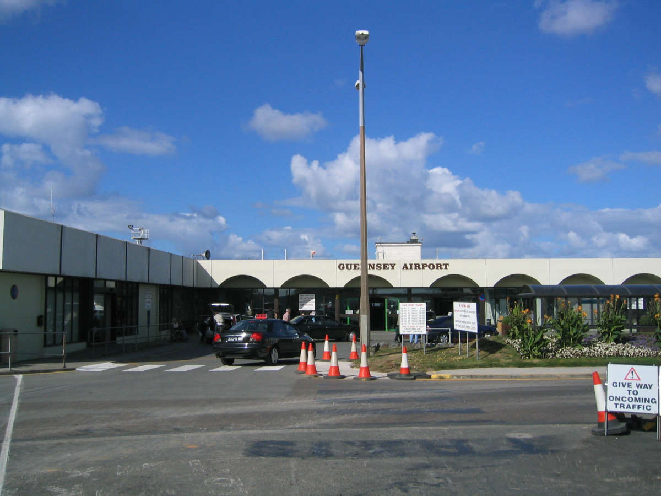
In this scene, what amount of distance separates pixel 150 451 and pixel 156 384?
6.93 m

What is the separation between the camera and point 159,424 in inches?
363

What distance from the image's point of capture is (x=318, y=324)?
32.8m

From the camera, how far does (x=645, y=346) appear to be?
18.8m

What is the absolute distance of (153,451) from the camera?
7531 millimetres

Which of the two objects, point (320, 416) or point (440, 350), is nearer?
point (320, 416)

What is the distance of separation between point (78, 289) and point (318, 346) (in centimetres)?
1121

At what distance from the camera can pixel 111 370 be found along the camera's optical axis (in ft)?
59.4

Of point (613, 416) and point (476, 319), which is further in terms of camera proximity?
point (476, 319)

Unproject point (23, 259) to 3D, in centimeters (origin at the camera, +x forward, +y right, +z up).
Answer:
(1944, -977, -38)

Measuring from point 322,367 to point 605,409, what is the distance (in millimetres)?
11601

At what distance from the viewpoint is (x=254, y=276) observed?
39594 mm

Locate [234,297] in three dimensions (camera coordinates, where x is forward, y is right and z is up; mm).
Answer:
(41500, -6542, -3393)

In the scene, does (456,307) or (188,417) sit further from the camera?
(456,307)

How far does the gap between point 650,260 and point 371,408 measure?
33.2 m

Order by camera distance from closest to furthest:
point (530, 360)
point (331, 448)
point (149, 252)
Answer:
1. point (331, 448)
2. point (530, 360)
3. point (149, 252)

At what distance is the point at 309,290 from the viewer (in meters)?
40.8

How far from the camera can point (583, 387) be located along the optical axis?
13.1 m

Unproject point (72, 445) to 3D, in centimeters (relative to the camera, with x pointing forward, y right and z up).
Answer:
(791, -335, -256)

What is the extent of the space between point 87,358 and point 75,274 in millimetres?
3427

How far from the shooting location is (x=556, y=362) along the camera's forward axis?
17.5 m

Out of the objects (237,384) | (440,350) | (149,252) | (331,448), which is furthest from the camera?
(149,252)

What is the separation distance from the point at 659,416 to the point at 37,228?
61.8 ft
